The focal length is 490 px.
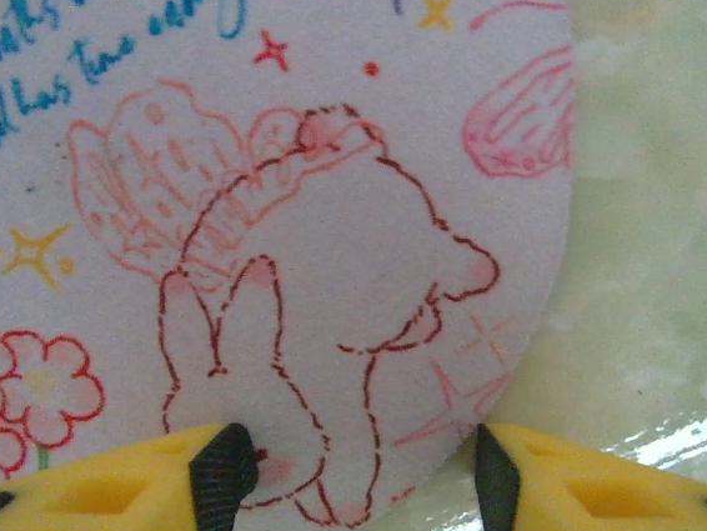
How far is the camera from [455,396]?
90mm

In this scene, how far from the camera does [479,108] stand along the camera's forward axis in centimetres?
7.9

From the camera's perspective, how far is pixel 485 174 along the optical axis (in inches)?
3.21

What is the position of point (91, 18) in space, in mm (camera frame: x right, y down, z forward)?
(-43, -41, 79)

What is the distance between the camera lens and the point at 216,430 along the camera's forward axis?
0.085 m

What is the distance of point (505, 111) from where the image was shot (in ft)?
0.260

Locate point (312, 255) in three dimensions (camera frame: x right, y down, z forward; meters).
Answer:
(-0.007, -0.002, 0.086)

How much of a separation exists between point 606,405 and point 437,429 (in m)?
0.031

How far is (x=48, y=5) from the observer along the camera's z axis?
0.079 meters

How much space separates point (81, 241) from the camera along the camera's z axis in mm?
87

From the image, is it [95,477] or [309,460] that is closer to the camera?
[95,477]

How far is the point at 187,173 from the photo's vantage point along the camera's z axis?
0.275 ft

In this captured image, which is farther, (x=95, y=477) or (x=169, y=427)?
(x=169, y=427)

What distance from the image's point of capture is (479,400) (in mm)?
90

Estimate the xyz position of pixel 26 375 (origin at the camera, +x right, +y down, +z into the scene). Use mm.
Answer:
(-62, 21, 92)

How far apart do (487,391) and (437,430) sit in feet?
0.039

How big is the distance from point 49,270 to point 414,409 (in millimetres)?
71

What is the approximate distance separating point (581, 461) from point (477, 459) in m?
0.021

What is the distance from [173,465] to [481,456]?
5.3 centimetres

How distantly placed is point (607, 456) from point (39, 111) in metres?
0.108
